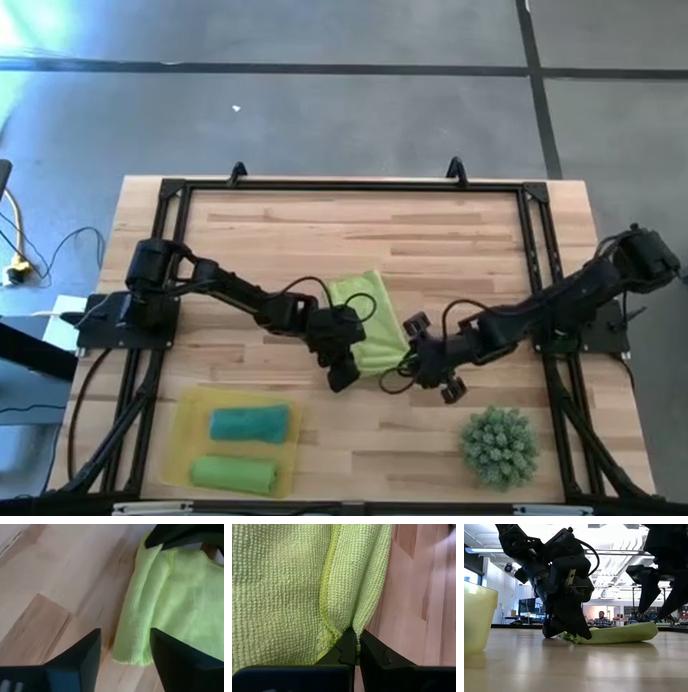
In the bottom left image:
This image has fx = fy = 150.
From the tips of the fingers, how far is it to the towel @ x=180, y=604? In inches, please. 3.7
